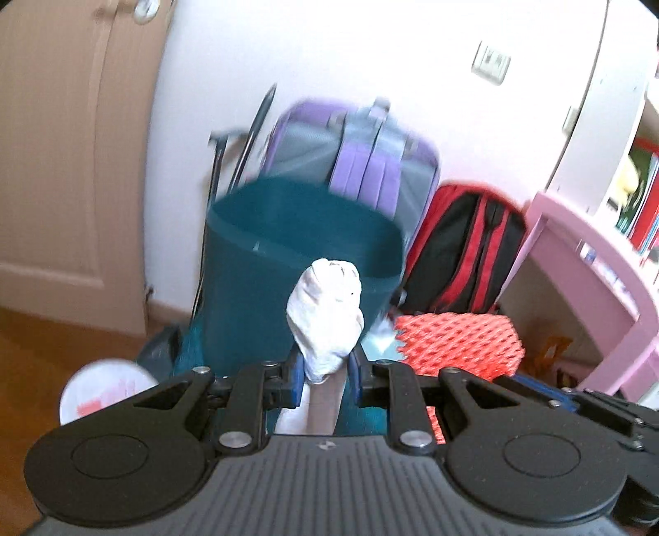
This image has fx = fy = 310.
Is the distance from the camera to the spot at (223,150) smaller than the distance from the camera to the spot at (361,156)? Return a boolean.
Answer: False
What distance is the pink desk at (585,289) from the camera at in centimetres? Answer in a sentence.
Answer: I'd estimate 46.4 centimeters.
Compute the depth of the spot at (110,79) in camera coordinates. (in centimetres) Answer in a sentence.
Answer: It's roughly 43.2 centimeters from the lens.
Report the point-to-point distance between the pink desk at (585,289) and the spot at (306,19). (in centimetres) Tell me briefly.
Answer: ~81.0 centimeters
